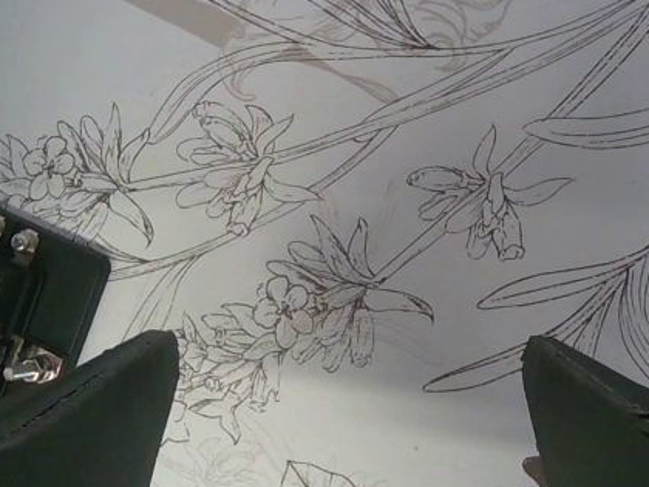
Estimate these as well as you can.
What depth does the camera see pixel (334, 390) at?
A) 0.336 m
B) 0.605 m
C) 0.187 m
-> C
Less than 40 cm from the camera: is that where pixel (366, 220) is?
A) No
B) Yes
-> B
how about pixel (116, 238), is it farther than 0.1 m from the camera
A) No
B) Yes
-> B
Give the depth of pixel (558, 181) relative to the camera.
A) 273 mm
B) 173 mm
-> B
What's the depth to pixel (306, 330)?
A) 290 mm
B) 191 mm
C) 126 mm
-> B
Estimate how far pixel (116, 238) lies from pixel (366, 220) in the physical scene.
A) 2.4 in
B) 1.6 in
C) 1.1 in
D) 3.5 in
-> D
